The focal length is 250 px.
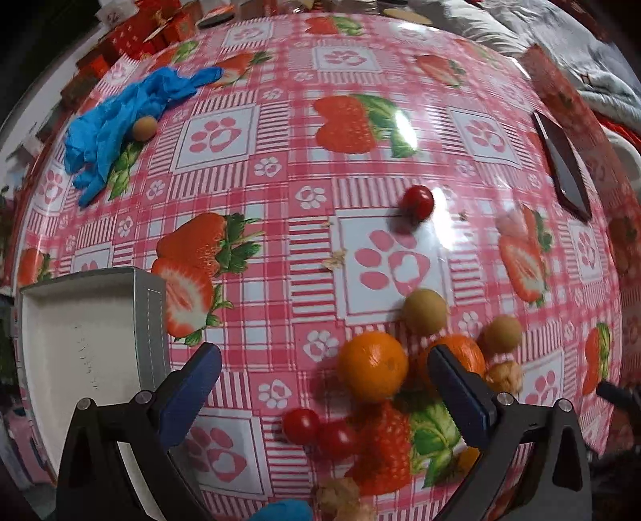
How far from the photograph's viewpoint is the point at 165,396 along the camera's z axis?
0.065 metres

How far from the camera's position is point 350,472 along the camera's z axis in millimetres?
120

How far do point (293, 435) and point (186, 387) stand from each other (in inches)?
2.69

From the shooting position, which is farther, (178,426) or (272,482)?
(272,482)

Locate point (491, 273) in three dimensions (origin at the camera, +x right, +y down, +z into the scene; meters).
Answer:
(0.122, 0.000, 0.149)

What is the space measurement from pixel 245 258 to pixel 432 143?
6.89 inches

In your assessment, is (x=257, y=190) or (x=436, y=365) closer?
(x=436, y=365)

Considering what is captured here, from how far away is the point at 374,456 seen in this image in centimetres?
12.3

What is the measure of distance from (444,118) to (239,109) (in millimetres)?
192

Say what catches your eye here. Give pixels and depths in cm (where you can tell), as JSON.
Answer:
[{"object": "tan fruit", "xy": [143, 128], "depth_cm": 16.0}, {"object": "blue glove", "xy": [119, 120]}, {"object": "white tray", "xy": [86, 344]}, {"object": "lone tomato", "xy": [418, 202], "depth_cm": 13.9}]

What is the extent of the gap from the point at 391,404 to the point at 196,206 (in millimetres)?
186

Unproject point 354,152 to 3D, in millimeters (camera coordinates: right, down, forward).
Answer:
(23, -90, 168)

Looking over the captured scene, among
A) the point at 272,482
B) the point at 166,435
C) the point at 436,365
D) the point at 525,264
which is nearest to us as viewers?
the point at 166,435

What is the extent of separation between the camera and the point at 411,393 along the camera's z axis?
132 millimetres

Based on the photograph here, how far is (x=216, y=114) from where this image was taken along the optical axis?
180 millimetres

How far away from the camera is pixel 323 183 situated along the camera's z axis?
162 mm

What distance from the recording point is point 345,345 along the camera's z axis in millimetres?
121

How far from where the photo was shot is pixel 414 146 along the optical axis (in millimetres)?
171
